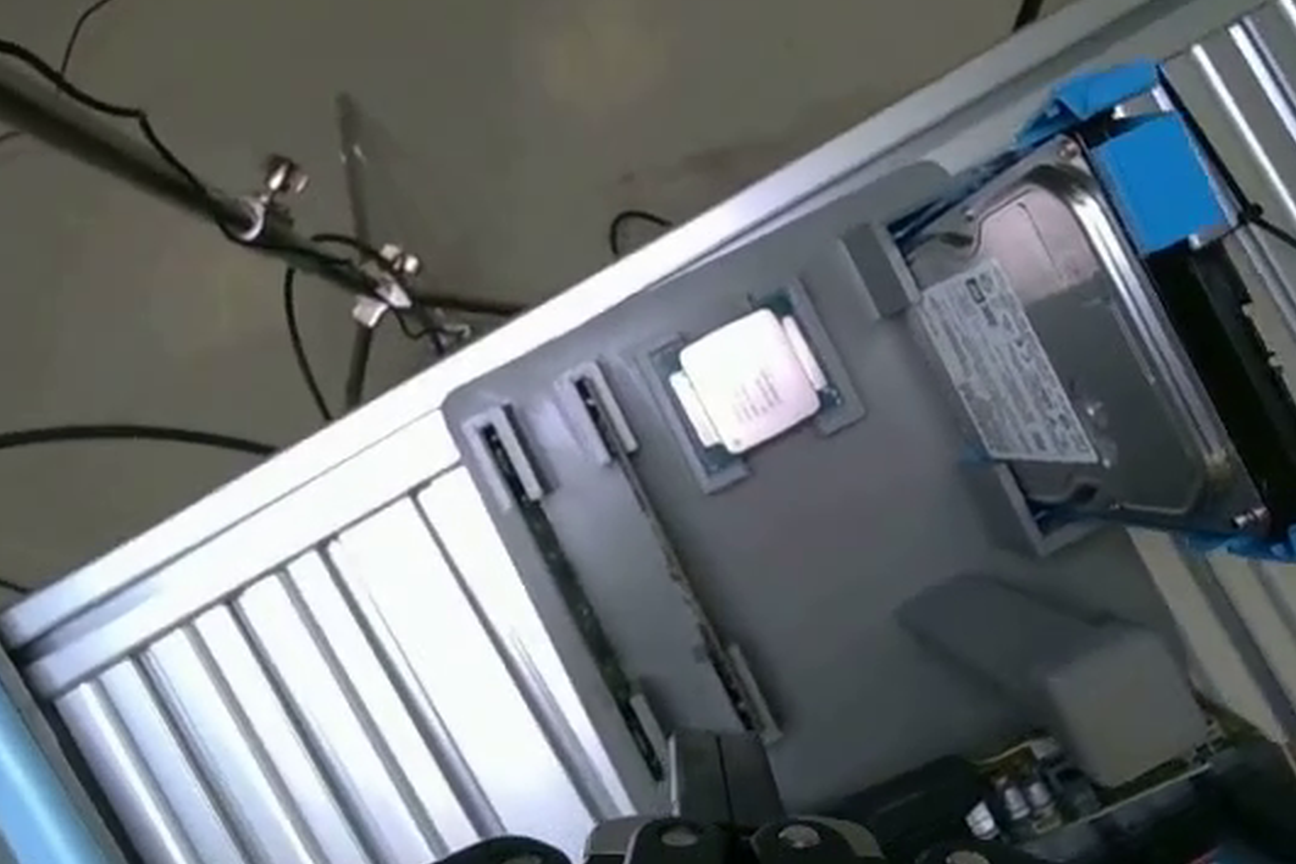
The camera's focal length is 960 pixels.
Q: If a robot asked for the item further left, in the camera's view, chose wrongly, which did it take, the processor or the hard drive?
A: the hard drive
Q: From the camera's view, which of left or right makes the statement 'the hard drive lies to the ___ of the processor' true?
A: right
